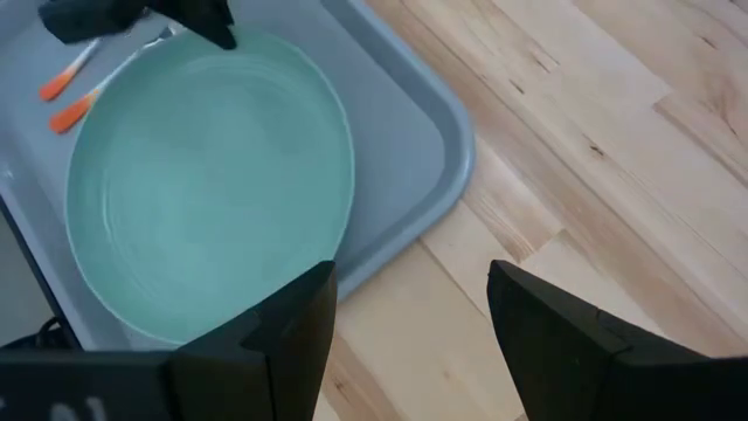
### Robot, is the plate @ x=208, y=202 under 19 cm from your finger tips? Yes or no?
no

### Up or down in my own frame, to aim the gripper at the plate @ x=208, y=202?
down

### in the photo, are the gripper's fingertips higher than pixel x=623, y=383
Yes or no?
yes

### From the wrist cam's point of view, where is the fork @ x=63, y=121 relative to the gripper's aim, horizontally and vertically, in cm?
left by 31.3 / up by 1.2

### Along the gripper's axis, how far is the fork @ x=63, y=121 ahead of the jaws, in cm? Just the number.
27.0

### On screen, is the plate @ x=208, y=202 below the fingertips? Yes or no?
no

